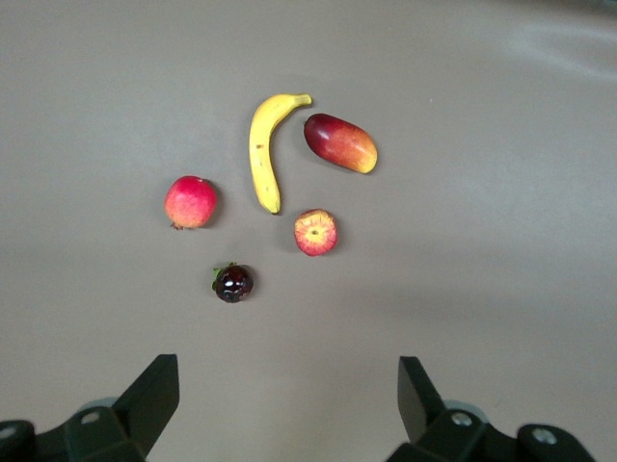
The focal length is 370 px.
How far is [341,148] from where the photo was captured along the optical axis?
549 mm

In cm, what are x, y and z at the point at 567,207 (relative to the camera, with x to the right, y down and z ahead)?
(42.0, -4.6, 60.8)

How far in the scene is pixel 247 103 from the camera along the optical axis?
593mm

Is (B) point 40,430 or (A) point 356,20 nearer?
(A) point 356,20

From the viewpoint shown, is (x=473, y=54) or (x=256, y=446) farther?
(x=256, y=446)

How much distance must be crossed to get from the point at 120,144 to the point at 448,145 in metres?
0.530

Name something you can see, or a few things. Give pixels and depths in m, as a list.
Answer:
- banana (262, 148): 0.567 m

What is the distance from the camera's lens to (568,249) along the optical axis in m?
0.616

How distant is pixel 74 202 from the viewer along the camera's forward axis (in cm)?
61.4

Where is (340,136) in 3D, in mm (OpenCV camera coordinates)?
(43, -144, 545)

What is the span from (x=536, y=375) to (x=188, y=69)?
0.776 metres

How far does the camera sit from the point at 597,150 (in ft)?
1.958

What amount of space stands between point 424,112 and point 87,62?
54.1cm

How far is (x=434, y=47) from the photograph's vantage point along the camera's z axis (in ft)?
1.903

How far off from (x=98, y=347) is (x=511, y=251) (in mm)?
723

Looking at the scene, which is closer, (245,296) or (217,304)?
(245,296)

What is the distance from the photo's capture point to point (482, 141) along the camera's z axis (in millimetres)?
597

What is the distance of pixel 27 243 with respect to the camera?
62.3cm
